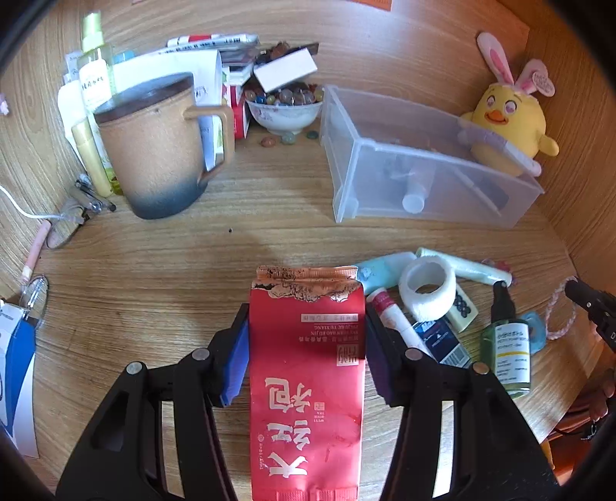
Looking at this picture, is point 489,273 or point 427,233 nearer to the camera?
point 489,273

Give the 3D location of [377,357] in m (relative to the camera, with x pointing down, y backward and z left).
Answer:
(0.043, -0.084, -0.027)

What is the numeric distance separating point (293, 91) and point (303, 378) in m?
0.318

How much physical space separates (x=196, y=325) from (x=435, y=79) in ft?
1.595

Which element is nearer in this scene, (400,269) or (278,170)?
(400,269)

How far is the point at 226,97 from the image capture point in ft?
0.706

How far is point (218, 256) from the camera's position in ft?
0.564

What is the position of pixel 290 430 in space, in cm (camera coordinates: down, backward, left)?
(8.3, -8.6, 0.8)

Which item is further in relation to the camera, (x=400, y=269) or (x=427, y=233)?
(x=427, y=233)

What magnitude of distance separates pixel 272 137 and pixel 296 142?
0.105 ft

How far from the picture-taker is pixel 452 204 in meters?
0.196

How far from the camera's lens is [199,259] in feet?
0.550

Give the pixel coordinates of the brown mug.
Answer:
(154,150)

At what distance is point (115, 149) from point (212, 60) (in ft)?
0.368

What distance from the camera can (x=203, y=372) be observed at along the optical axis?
66mm

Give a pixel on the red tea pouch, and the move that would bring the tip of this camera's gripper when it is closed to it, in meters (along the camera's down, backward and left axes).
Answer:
(307, 370), offset (0.019, 0.035, 0.000)

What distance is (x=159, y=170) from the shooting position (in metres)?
0.150

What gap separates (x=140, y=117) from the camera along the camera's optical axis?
11.2cm

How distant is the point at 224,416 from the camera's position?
0.104 metres
